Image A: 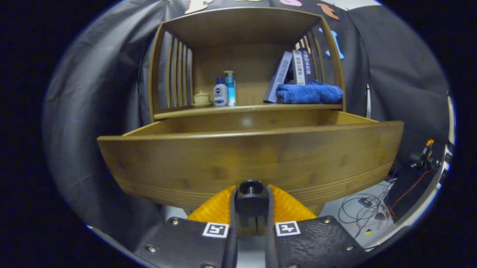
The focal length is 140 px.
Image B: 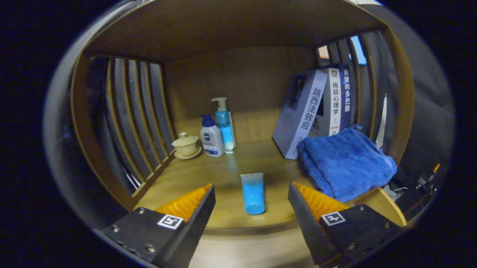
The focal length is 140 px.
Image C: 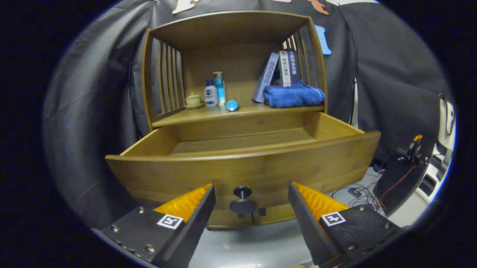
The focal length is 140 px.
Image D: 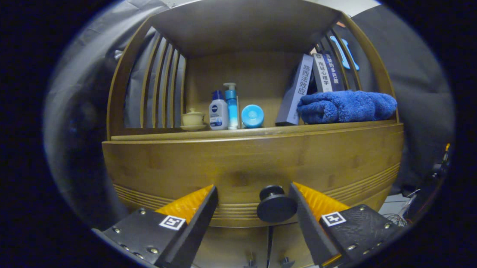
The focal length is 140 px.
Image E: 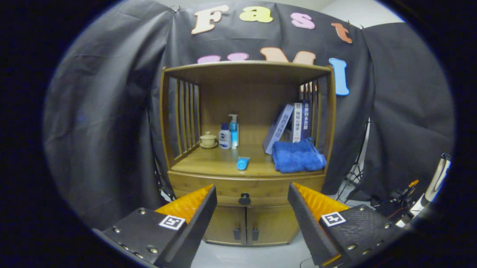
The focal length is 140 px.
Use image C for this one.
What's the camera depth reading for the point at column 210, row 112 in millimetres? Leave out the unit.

445

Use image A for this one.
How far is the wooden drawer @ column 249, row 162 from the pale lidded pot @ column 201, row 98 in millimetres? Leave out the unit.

497

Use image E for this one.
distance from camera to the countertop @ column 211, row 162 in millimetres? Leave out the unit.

517

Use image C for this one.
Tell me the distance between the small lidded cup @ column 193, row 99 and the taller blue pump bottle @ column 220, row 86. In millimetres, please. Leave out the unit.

136

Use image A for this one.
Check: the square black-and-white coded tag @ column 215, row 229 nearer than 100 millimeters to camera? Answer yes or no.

Yes

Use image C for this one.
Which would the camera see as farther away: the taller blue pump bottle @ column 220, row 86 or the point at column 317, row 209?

taller blue pump bottle @ column 220, row 86

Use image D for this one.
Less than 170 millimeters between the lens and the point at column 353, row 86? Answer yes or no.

No

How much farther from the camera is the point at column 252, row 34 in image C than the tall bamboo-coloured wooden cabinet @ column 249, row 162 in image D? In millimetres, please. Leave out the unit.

343

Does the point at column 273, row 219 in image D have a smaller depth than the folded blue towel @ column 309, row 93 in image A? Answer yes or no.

Yes

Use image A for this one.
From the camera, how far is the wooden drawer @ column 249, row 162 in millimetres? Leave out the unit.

148

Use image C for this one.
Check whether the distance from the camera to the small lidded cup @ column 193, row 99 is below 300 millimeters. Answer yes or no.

No

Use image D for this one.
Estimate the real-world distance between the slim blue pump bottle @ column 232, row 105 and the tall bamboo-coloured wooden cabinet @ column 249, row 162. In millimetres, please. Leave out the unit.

331

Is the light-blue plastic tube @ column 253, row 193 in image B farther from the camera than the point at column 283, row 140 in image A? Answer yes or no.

Yes

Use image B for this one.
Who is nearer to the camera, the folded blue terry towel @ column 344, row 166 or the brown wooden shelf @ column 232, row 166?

folded blue terry towel

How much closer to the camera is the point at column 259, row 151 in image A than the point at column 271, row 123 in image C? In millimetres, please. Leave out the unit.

344

